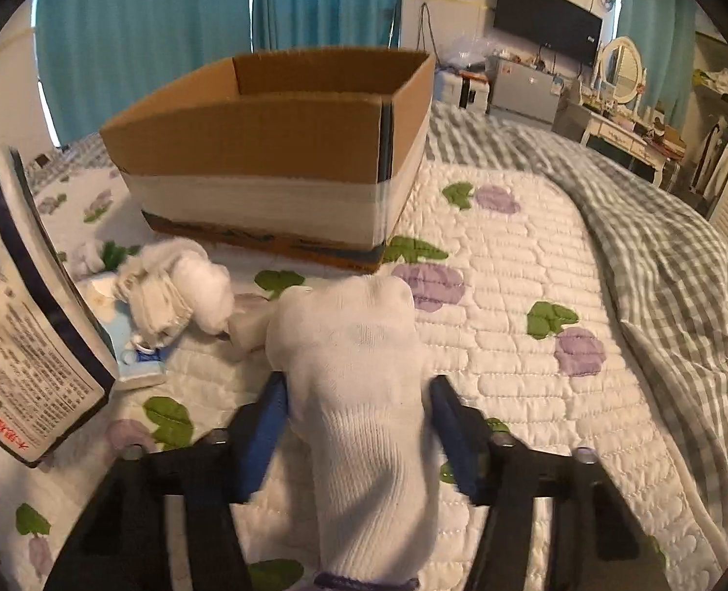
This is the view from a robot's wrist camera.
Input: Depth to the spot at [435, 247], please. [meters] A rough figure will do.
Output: around 0.21 m
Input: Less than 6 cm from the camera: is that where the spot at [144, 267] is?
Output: no
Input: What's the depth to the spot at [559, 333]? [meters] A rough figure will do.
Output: around 0.17 m
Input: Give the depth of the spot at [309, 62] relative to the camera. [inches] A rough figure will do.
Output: around 9 in
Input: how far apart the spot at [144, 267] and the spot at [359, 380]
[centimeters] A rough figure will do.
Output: around 13 cm
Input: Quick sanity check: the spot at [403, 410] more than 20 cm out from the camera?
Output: no
